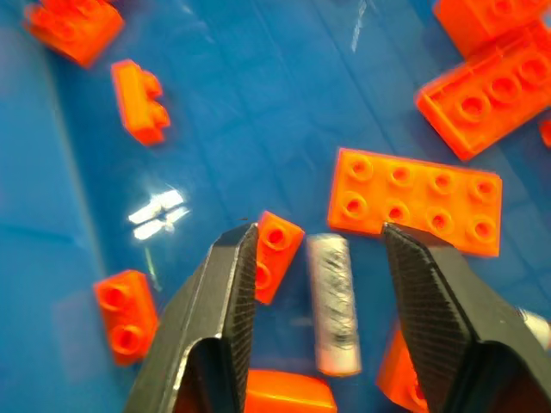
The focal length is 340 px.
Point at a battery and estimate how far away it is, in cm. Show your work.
Location: (334, 303)
Edges: (327, 234), (339, 376)
Size in pixels = sqrt((339 - 327)^2 + (376 - 234)^2) = 143 px
Real size: about 4.9 cm
Depth = focal length * real size / size in pixels = 340 * 4.9 / 143 = 11.7 cm
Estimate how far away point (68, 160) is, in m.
0.150
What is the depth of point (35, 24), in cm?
15.5
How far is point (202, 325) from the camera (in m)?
0.063
